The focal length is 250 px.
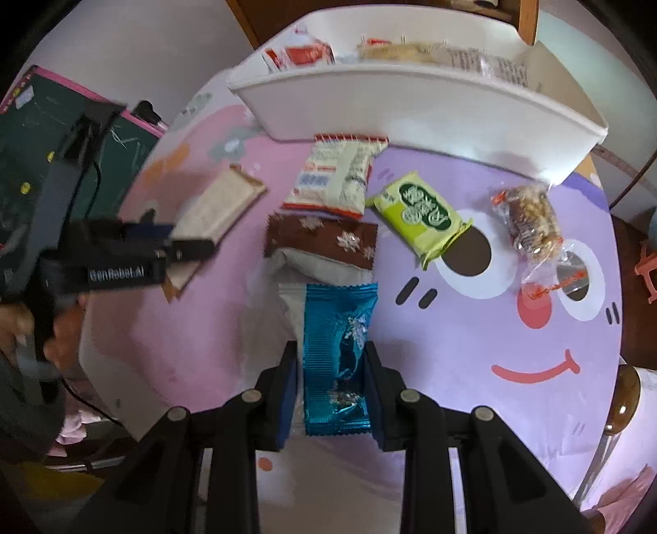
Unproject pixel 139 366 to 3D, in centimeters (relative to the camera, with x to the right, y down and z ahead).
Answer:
(-21.7, 9.6, 21.5)

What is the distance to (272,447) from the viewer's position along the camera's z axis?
6.1 cm

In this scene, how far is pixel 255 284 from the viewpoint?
0.200 meters

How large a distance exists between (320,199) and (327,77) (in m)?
0.100

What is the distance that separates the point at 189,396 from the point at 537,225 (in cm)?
31.5

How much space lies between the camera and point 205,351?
0.643 ft

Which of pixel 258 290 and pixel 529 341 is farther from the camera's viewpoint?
pixel 258 290

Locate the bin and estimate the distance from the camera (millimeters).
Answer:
(410,110), 151 millimeters

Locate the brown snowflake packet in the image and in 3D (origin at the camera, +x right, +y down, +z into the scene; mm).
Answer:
[324, 240], at (-4, -30, 179)

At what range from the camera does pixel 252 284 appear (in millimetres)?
200

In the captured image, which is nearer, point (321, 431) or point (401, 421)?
point (401, 421)

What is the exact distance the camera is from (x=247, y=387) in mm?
178

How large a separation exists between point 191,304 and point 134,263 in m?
0.098

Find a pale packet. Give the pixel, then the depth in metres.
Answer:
(311, 265), 0.180 metres

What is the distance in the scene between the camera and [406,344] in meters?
0.158

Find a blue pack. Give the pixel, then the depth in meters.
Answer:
(338, 353), 0.109 meters

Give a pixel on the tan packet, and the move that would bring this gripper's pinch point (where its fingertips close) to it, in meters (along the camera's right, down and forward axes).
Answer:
(217, 205), offset (-0.110, -0.112, 0.089)

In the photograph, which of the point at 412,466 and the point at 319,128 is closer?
the point at 412,466

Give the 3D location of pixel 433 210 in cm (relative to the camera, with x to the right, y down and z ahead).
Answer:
(7.4, -5.1, 16.3)

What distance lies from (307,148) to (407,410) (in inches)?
9.56

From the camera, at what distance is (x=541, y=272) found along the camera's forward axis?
0.467 feet

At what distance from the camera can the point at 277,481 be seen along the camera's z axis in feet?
0.493
